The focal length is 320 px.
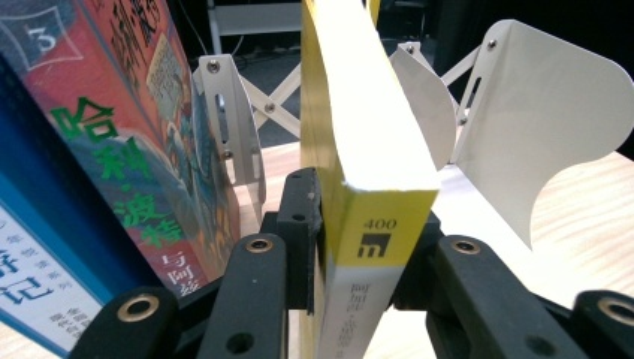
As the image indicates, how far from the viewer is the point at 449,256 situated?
2.71 inches

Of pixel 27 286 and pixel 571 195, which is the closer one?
pixel 27 286

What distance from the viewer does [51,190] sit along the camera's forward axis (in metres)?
0.086

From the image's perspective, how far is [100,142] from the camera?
0.082 meters

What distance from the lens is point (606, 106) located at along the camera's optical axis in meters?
0.227

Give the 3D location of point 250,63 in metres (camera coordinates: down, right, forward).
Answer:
(-0.724, -0.405, 2.034)

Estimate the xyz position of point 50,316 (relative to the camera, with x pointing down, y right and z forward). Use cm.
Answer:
(4.3, -8.3, 10.1)

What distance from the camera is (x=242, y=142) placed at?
28.3 cm

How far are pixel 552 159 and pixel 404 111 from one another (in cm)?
27.8

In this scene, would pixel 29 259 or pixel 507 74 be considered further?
pixel 507 74

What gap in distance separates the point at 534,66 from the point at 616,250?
20.7 cm

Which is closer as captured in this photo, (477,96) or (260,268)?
(260,268)

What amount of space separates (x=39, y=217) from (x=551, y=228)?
0.409 m

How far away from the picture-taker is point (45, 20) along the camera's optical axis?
0.208 ft

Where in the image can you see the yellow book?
(371, 180)

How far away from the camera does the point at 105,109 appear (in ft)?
0.256

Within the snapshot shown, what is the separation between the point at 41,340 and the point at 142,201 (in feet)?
0.199

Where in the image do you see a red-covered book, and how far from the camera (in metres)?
(141, 135), 0.094 metres

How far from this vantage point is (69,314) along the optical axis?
0.104 metres
